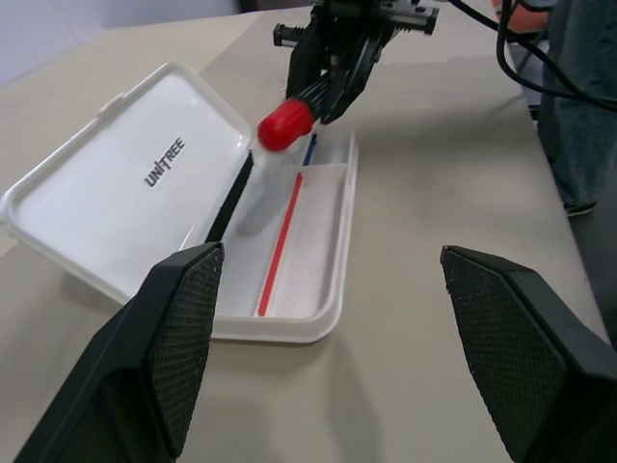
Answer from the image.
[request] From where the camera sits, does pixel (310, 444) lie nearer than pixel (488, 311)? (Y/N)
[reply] N
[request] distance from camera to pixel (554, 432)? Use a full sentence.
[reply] Pixel (554, 432) lies at roughly 61 mm from the camera.
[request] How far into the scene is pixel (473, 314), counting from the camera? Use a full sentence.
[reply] From where the picture was taken, pixel (473, 314) is about 85 mm away.
